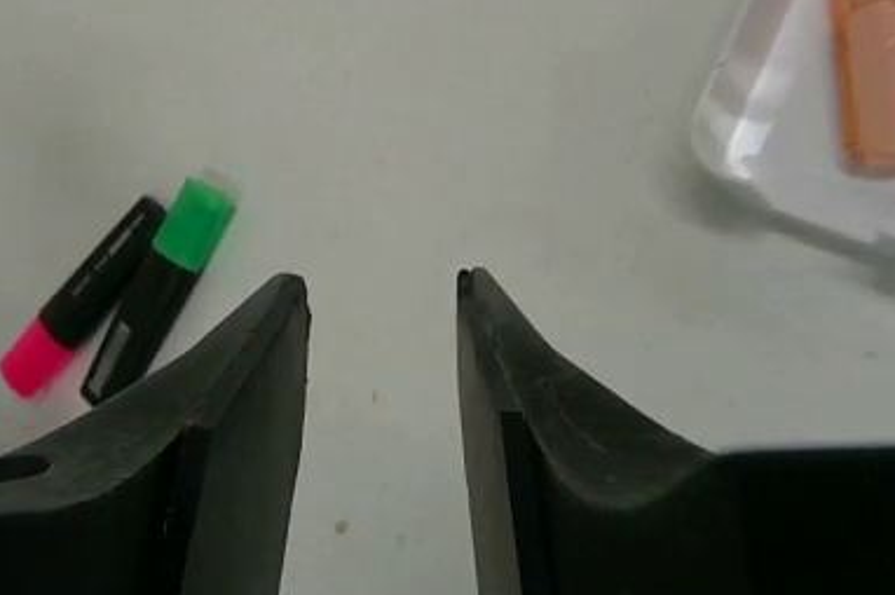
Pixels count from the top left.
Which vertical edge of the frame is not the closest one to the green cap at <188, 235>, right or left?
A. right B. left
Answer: A.
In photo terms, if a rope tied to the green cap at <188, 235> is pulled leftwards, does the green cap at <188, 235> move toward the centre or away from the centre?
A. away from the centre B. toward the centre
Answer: A.
